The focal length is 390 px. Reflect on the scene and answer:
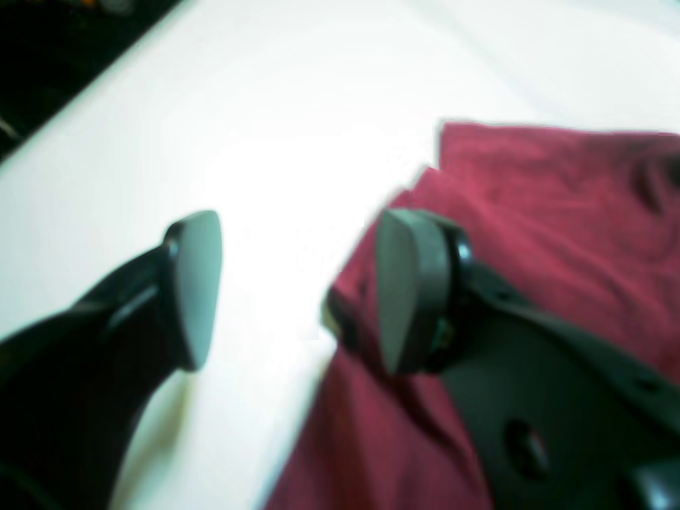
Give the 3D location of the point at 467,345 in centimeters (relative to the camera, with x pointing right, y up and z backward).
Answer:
(2.7, -1.9, -8.5)

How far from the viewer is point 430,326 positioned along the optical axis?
0.09m

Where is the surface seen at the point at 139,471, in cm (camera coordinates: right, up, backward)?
(-7.9, -8.6, -14.3)

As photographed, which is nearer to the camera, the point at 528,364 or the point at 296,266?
the point at 528,364

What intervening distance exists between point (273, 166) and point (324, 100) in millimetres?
64

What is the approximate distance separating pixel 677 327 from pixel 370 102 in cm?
20.0

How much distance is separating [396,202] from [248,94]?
123 millimetres

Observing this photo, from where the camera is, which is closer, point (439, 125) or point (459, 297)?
point (459, 297)

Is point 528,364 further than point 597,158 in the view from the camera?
No

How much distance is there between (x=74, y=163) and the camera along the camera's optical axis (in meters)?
0.21

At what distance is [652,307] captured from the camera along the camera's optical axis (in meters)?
0.20

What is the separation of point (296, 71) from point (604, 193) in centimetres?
20.3

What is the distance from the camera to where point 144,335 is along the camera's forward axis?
0.08 metres

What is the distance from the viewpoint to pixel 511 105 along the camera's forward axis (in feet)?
0.85

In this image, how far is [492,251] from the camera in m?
0.21

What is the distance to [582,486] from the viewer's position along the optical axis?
5.9 centimetres

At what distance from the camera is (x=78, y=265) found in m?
0.18

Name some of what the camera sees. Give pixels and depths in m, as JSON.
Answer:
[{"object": "shirt", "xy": [586, 234], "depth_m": 0.217}]
